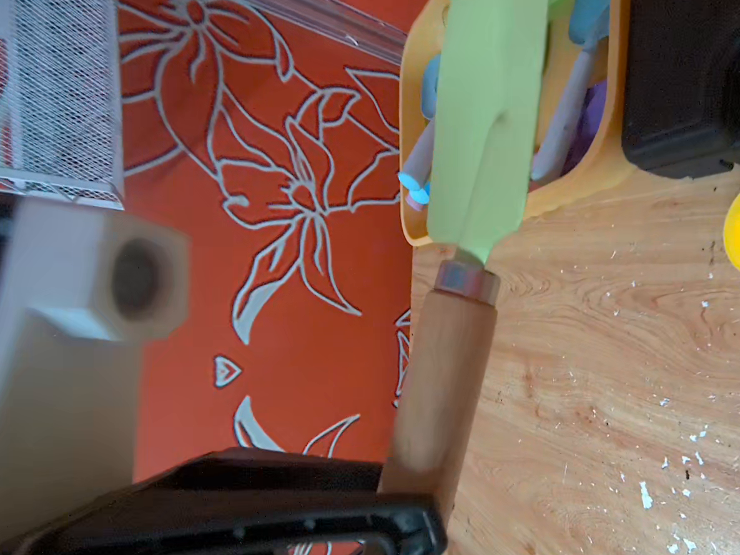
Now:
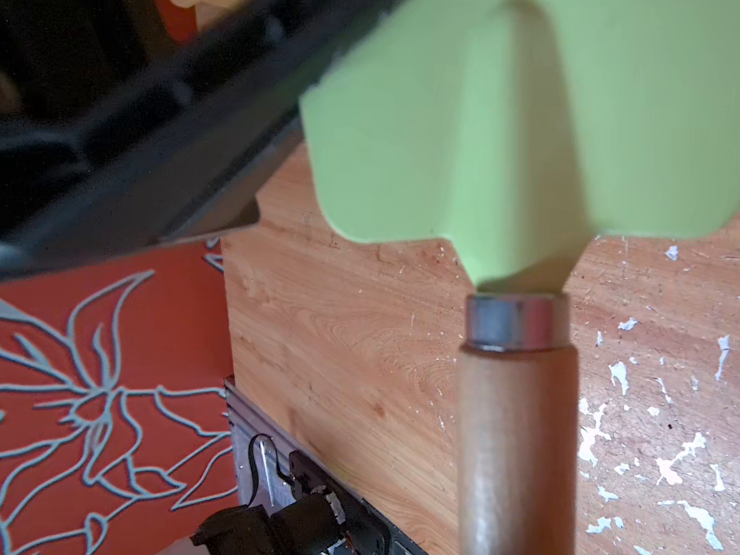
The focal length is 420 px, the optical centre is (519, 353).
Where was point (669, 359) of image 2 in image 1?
out of view
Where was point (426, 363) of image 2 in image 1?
[577, 510]
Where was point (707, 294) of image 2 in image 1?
out of view
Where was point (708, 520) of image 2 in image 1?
out of view
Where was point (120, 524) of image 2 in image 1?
out of view
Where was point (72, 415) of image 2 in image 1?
hidden
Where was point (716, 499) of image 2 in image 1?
out of view
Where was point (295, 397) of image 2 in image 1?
[454, 529]
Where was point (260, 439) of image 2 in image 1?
out of view
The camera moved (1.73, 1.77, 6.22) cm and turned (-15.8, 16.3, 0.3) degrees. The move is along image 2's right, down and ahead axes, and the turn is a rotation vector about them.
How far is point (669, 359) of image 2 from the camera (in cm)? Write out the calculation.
Same point in image 1: out of view, so can't triangulate
Depth ≈ 23.5 cm
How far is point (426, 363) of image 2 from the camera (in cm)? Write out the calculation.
Same point in image 1: (577, 510)
Lens distortion: small, but non-square pixels can throw off triangulation
Depth ≈ 36.2 cm
